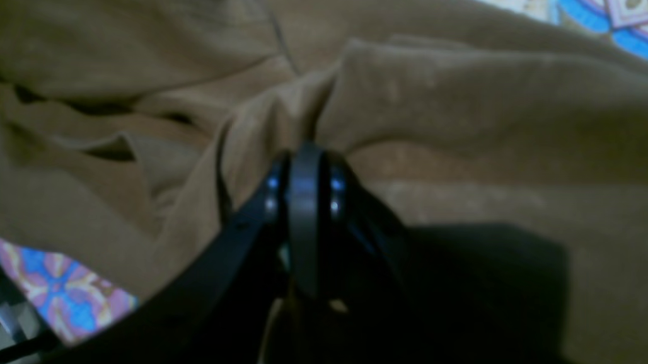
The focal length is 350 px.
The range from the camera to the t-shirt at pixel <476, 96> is 3.9 inches.
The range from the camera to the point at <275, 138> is 4.7 inches.
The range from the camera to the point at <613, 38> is 4.3 inches.
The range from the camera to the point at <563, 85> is 3.6 inches.
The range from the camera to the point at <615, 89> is 3.5 inches.
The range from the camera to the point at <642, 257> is 3.7 inches.
